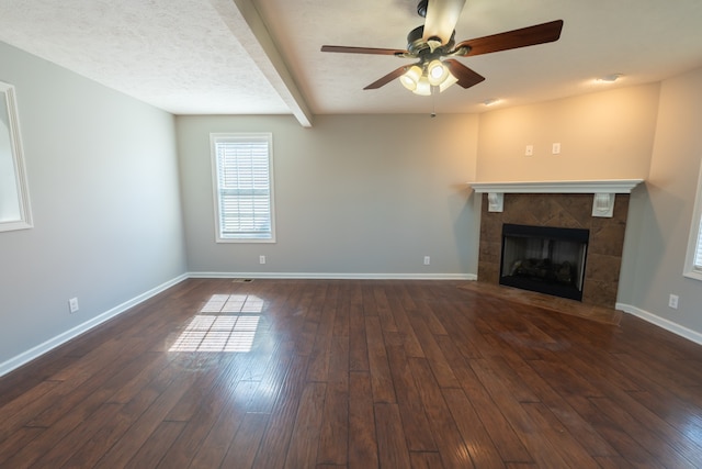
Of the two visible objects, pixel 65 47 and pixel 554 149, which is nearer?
pixel 65 47

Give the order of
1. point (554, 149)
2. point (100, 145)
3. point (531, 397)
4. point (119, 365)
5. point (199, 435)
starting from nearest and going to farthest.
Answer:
point (199, 435) → point (531, 397) → point (119, 365) → point (100, 145) → point (554, 149)

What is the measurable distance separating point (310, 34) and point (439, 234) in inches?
129

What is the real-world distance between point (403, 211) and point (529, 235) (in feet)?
5.80

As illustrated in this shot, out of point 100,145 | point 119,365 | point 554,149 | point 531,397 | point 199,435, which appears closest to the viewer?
point 199,435

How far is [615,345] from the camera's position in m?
2.61

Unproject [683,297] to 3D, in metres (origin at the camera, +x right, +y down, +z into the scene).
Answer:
(3.24, 0.61, 2.82)

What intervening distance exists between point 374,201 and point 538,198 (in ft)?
7.31

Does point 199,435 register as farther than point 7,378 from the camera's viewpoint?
No

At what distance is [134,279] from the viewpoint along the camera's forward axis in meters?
3.54

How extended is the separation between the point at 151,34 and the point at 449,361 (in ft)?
11.1

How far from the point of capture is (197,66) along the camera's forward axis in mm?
2635

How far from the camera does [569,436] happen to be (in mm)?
1643

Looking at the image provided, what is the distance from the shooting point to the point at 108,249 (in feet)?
10.3

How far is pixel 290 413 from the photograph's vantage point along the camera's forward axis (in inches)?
71.1

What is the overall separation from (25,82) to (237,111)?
2132 mm

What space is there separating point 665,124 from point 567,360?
8.84 ft

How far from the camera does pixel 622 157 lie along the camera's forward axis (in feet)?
10.8

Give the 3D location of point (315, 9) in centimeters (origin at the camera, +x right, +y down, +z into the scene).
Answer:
(-23, -143, 184)

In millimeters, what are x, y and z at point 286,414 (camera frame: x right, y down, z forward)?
(-398, 1115, 1796)

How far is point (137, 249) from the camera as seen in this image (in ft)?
11.8

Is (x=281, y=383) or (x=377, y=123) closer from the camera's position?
(x=281, y=383)

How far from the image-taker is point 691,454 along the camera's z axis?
60.8 inches
